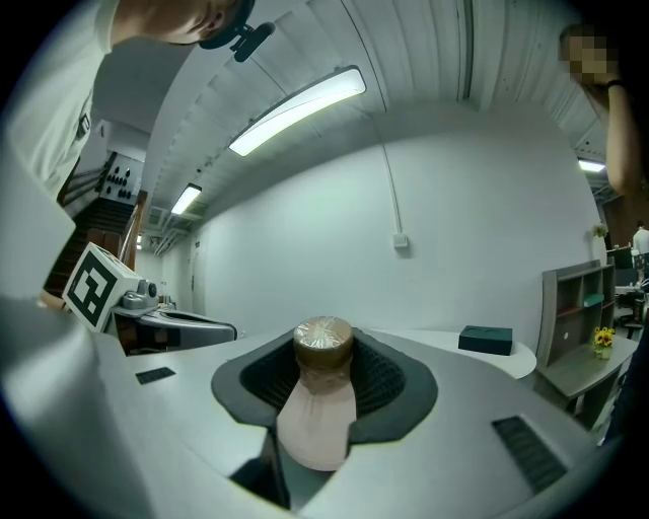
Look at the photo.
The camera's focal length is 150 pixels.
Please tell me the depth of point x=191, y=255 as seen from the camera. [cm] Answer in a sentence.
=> The depth of point x=191, y=255 is 307.8cm.
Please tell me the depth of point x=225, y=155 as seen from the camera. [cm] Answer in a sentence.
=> The depth of point x=225, y=155 is 156.5cm.
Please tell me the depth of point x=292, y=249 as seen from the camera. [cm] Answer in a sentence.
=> The depth of point x=292, y=249 is 142.4cm.
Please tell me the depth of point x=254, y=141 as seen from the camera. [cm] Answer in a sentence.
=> The depth of point x=254, y=141 is 106.5cm.
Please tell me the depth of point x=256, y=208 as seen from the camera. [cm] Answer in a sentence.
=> The depth of point x=256, y=208 is 179.5cm.
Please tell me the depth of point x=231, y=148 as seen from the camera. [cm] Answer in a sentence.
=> The depth of point x=231, y=148 is 109.2cm.
